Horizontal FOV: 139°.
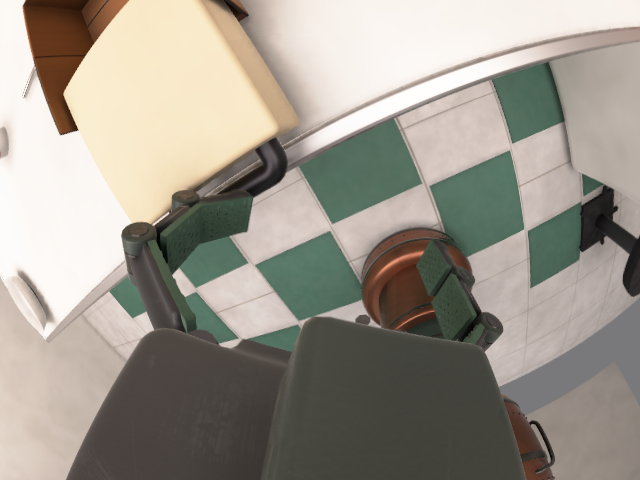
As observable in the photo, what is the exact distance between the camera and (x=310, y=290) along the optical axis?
1332 millimetres

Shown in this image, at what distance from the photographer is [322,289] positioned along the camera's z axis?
1321 millimetres

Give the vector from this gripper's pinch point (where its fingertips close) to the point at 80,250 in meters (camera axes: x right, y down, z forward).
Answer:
(-0.356, 0.024, 0.098)

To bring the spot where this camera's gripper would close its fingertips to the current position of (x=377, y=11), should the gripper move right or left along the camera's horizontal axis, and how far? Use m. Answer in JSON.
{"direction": "right", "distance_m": 0.032}

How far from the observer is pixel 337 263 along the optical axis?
1238 mm

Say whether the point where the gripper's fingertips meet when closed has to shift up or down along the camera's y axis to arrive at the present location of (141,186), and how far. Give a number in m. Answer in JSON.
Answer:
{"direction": "up", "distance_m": 0.024}

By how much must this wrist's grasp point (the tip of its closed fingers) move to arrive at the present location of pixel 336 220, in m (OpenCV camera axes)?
(0.062, -0.075, 0.962)

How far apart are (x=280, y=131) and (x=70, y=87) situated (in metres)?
0.165

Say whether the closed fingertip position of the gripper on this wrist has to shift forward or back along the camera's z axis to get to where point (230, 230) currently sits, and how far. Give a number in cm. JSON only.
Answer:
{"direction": "back", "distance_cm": 2.5}

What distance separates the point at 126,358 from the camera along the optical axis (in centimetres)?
210.4

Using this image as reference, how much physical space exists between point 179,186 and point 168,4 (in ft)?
0.351

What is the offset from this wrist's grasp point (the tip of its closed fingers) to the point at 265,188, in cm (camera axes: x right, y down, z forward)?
(-4.3, -2.3, -1.5)

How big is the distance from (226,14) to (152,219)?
0.141 metres

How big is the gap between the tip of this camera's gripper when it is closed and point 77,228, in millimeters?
350

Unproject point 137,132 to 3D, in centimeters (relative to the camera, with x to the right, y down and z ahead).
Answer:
(-10.6, -6.2, 11.8)

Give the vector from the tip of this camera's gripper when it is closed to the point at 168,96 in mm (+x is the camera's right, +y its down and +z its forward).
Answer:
(-89, -67, -63)

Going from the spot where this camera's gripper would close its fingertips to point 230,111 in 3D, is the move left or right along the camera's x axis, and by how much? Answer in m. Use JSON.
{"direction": "left", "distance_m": 0.053}

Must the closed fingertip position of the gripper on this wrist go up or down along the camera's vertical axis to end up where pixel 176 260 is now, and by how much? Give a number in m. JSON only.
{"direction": "down", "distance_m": 0.018}

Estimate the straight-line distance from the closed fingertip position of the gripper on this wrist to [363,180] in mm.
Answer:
912

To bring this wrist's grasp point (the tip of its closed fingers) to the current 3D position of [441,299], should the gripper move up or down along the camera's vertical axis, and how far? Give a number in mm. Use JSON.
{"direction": "down", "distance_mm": 44}
